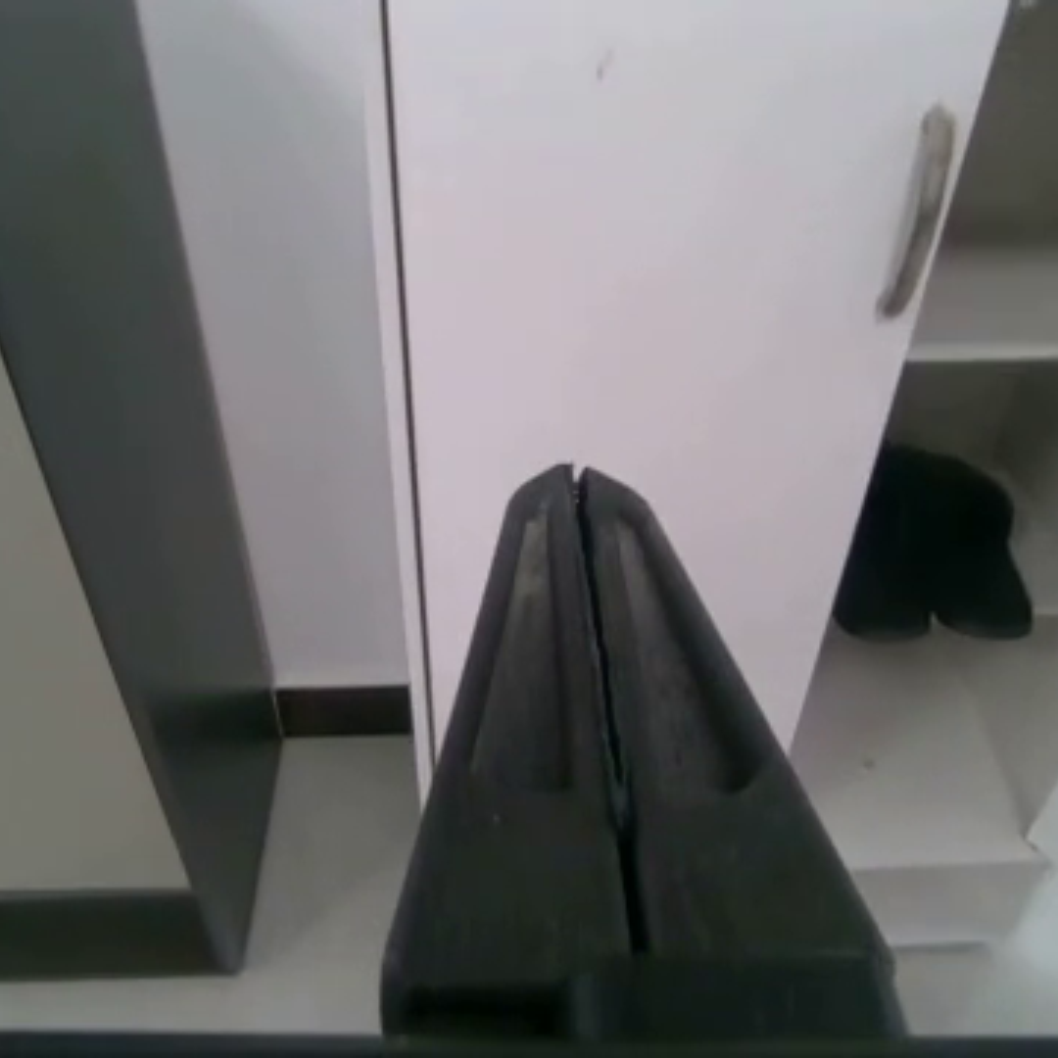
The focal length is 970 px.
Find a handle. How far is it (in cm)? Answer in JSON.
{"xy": [936, 127], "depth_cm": 38.9}
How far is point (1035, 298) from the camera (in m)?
0.559
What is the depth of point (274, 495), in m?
0.798
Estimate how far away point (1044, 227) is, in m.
0.654
